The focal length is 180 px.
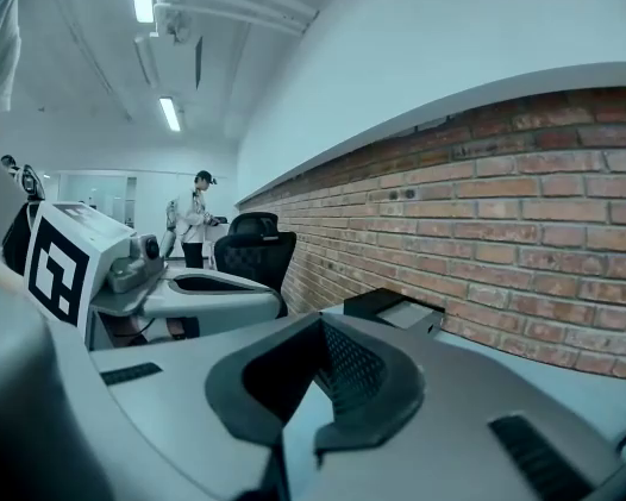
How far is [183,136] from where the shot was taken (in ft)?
10.99

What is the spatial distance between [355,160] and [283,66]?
5.338ft

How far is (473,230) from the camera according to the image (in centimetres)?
39.5

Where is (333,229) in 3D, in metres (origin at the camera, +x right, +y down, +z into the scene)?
(0.115, -0.118, 0.981)

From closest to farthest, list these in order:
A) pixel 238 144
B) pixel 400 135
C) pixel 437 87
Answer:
1. pixel 437 87
2. pixel 400 135
3. pixel 238 144

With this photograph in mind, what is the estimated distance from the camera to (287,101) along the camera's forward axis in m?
1.19

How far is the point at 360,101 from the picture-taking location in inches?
21.40

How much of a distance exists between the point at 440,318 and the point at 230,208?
469.0 centimetres

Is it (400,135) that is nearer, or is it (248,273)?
(400,135)

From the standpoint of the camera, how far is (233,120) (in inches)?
118.51

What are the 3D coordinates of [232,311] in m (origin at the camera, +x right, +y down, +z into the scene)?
(-0.058, 0.044, 0.124)

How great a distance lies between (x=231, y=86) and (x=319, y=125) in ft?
8.45

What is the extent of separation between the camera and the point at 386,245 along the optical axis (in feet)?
2.23

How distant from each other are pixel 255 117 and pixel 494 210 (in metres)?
3.18

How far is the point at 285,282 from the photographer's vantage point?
167.9 centimetres

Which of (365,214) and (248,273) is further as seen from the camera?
(248,273)

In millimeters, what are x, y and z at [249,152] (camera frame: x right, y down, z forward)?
(-1046, -1535, 2554)

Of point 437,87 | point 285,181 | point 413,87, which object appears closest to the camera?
point 437,87

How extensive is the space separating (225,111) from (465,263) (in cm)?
414.1

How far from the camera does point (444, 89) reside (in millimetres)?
281

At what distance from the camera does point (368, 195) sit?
29.11 inches

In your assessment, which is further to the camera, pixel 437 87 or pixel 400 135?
pixel 400 135

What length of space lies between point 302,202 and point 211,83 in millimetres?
2740
